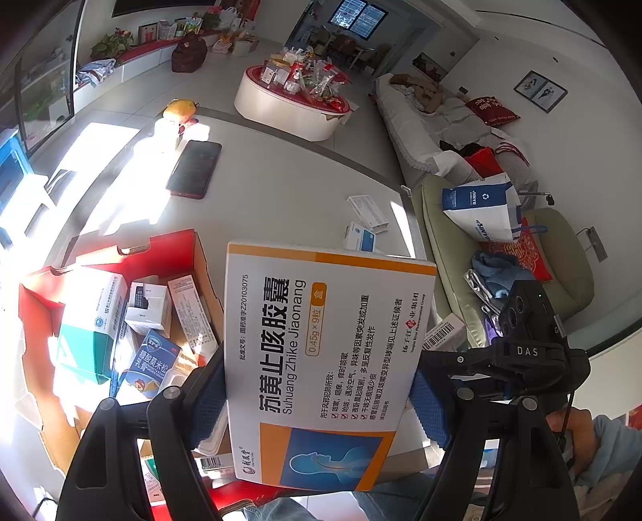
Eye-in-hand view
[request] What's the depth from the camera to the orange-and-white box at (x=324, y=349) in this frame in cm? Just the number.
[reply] 8.5
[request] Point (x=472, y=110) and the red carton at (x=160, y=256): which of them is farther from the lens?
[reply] point (x=472, y=110)
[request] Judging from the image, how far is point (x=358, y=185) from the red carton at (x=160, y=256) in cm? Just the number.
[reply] 45.9
